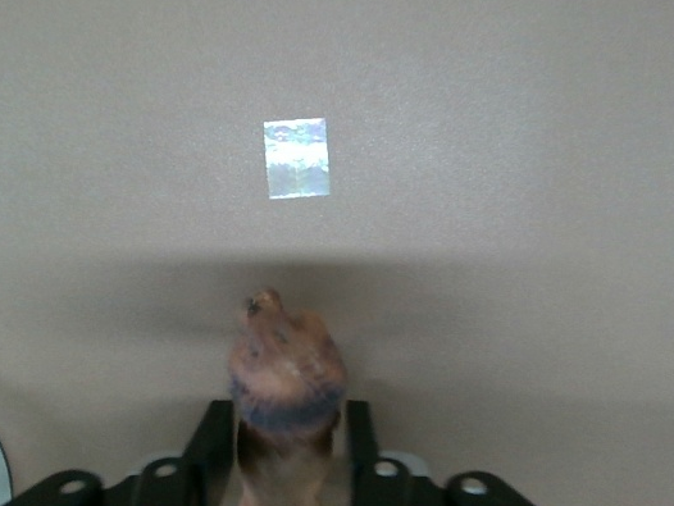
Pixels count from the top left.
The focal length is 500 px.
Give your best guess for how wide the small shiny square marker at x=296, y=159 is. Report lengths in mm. 24
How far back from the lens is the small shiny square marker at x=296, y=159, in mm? 189
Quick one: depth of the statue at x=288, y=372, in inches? 5.0
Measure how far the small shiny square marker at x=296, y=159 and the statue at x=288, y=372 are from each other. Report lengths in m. 0.089
